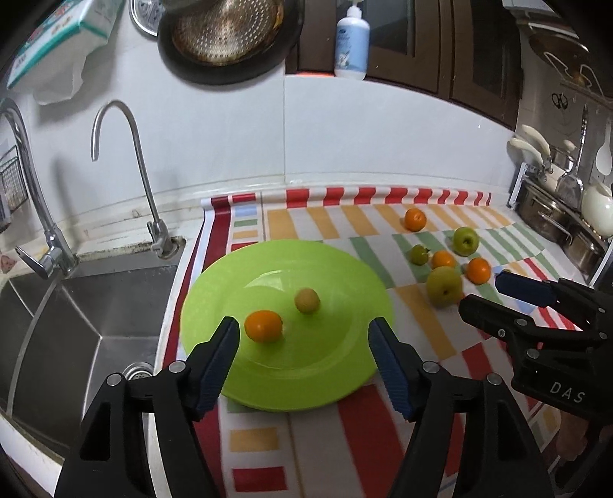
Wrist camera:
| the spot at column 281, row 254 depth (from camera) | 30.6 cm. |
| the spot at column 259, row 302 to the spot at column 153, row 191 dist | 32.1 cm. |
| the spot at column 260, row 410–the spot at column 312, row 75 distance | 45.6 cm. |
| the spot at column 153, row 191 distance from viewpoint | 37.1 cm. |
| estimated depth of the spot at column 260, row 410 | 16.7 cm. |
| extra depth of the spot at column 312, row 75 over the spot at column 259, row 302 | 4.9 cm. |
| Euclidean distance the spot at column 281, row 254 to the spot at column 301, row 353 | 13.9 cm. |
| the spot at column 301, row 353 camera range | 20.7 cm. |
